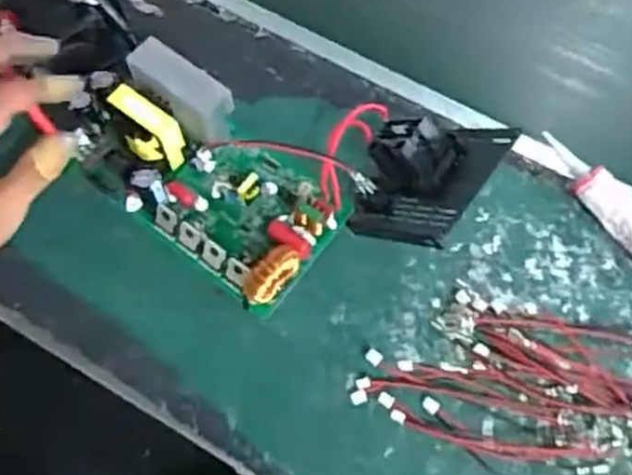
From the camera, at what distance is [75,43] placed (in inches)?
18.42

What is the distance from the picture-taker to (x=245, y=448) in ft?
1.392

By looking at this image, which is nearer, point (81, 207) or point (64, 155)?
point (64, 155)

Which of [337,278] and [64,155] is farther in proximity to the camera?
[337,278]

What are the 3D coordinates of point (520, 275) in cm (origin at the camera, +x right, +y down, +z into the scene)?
(13.4, 2.4, 46.5)

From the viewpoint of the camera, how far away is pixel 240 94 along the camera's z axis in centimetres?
50.6

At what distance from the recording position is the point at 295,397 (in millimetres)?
434

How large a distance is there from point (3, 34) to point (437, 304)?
0.312 meters

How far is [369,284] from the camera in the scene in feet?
1.506

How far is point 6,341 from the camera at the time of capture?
0.663 meters

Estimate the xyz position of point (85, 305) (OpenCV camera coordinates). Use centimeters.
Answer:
(-14.9, 4.4, 46.0)

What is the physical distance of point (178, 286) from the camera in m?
0.456

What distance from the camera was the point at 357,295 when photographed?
457mm

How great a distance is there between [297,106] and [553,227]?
0.197 metres

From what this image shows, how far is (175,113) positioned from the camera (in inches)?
17.84

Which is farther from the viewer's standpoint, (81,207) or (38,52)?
(81,207)

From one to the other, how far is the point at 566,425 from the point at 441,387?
7.5cm

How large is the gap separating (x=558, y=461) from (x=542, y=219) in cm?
15.4

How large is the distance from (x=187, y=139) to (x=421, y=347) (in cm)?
20.5

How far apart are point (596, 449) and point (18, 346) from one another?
0.503 meters

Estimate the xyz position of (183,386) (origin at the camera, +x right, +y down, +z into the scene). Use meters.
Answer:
(-0.080, 0.090, 0.435)
